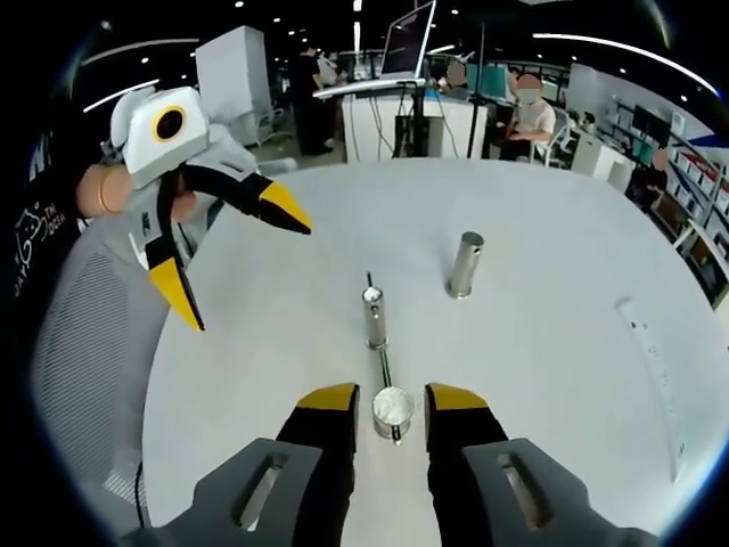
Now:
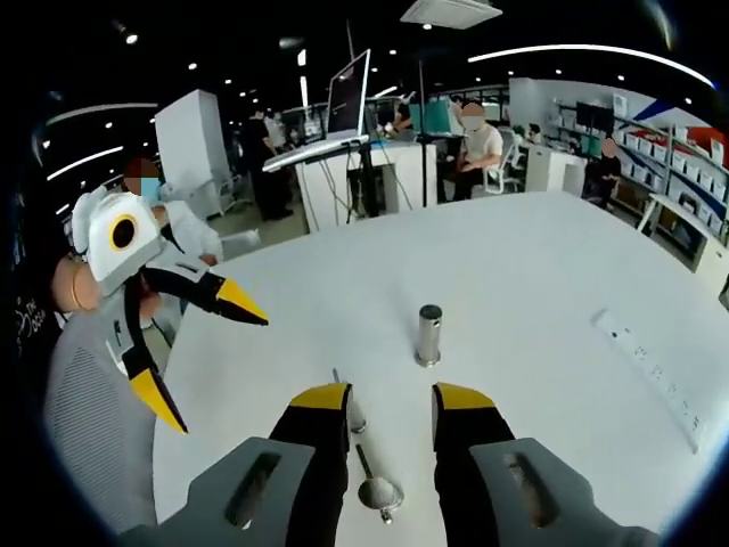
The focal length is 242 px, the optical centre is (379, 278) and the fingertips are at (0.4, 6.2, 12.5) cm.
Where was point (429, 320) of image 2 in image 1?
[470, 247]
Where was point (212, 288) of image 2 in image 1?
[256, 189]
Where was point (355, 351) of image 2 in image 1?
[390, 271]
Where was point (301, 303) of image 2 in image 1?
[339, 221]
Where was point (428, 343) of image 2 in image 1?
[463, 272]
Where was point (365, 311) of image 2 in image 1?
[402, 238]
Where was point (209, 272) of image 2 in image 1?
[255, 173]
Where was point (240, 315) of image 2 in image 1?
[282, 220]
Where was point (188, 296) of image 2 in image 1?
[227, 197]
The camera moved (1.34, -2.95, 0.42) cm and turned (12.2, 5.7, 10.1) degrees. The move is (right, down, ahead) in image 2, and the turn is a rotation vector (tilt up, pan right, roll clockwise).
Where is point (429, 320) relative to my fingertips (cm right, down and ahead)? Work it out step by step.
Match in image 1: (470, 247)
Lens distortion: too large to triangulate
Estimated depth ≈ 19.2 cm
Right of the camera = (x - centre x) × depth / focal length = (429 - 379) × 19.2 / 242 = 4.0 cm
Down from the camera = (y - centre y) × depth / focal length = (320 - 278) × 19.2 / 242 = 3.3 cm
Offset = (right, down, depth) - fingertips = (4.0, 3.3, 19.2) - (0.4, 6.2, 12.5) = (3.6, -2.9, 6.7) cm
Between the fingers? no
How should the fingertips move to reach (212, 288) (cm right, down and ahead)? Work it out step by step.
Match in image 1: (256, 189)
Lens distortion: too large to triangulate
Estimated depth ≈ 16.1 cm
Right of the camera ≈ -13.4 cm
Down from the camera ≈ 0.8 cm
Offset = (right, down, depth) - fingertips = (-13.4, 0.8, 16.1) - (0.4, 6.2, 12.5) = (-13.8, -5.4, 3.6) cm
Between the fingers? no
